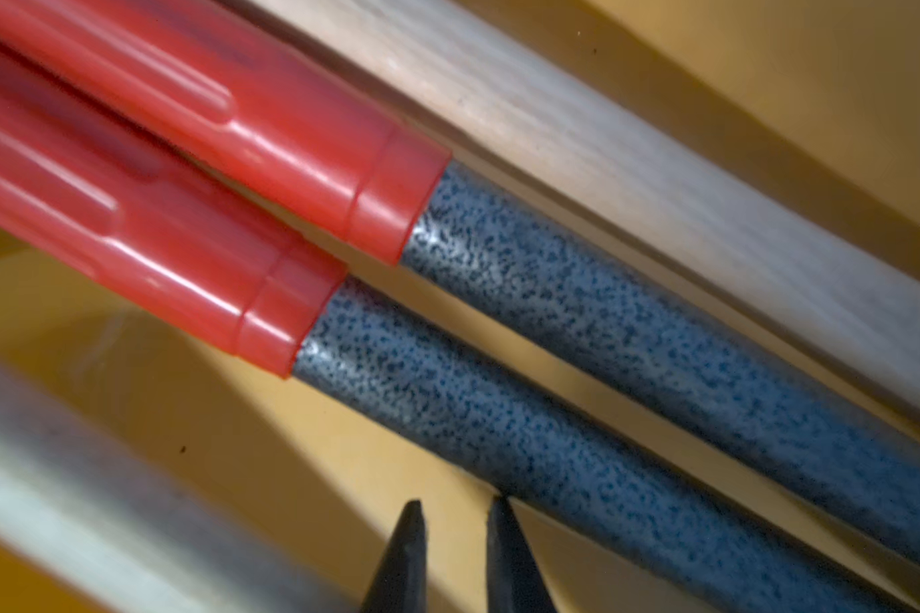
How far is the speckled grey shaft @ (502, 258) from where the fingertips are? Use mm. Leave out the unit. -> 58
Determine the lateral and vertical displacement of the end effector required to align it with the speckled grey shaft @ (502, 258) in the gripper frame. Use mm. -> right by 11 / up by 54
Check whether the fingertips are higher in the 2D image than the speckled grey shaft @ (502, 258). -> no
